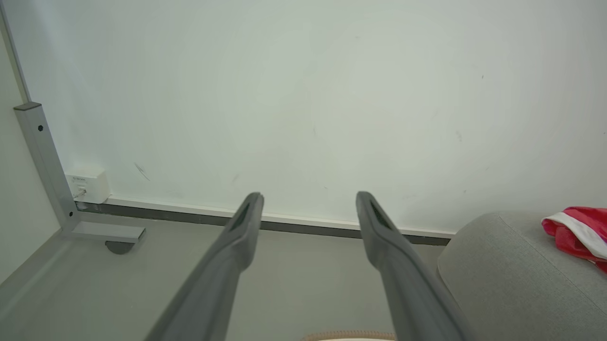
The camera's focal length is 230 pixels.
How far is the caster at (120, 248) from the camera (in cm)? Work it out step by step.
Physical size: about 6.0 cm
Edges: (107, 247), (130, 249)
Size in pixels = sqrt((130 - 107)^2 + (249 - 247)^2) = 23 px
Depth = focal length * physical size / size in pixels = 230 * 6.0 / 23 = 60.0 cm
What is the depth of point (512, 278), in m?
0.44
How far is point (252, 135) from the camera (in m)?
0.63
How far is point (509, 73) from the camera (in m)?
0.58
